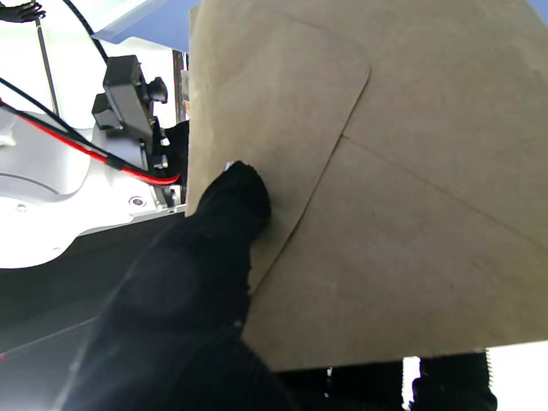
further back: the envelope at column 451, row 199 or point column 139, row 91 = Point column 139, row 91.
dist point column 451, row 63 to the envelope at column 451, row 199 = 5 centimetres.
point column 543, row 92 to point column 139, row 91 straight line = 20 centimetres.
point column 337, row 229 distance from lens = 10 centimetres.
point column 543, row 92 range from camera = 9 centimetres.
